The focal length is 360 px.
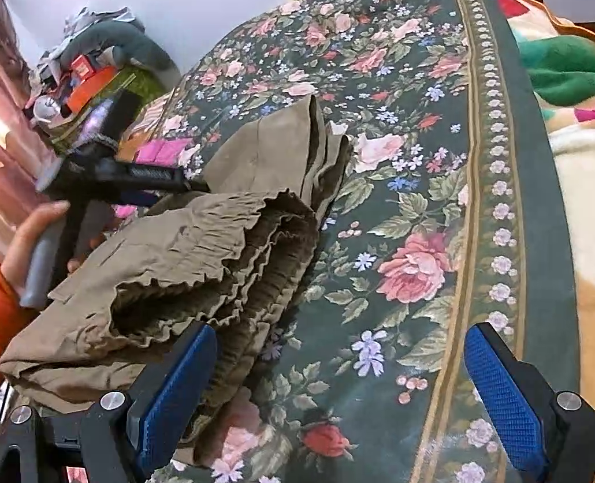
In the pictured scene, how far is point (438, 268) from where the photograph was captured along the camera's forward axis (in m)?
0.19

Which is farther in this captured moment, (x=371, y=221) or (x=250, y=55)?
(x=250, y=55)

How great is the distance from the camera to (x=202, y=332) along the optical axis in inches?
4.22

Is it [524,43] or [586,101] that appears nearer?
[586,101]

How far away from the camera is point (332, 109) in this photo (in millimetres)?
391

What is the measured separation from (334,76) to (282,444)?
466mm

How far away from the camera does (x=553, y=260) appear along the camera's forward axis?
146mm

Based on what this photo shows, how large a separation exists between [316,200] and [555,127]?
200 millimetres

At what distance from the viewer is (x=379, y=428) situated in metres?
0.14

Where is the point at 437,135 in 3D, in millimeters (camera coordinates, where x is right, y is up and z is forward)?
(118, 92, 281)

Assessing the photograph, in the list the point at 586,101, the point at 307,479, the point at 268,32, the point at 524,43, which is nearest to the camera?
the point at 307,479

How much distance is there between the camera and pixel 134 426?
2.63 inches

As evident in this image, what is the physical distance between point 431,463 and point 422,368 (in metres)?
0.05

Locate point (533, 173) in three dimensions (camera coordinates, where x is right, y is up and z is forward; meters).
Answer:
(0.144, 0.042, 0.182)

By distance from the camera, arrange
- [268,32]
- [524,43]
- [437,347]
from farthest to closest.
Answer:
[268,32] > [524,43] > [437,347]

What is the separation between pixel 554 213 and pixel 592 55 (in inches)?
9.00

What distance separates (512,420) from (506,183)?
169mm

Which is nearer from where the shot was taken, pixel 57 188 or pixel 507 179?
pixel 507 179

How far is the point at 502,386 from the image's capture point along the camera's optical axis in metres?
0.08

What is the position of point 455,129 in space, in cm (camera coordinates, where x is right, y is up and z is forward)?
(13.0, 9.4, 26.7)

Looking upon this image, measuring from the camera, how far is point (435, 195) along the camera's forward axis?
239mm

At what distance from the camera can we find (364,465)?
125mm
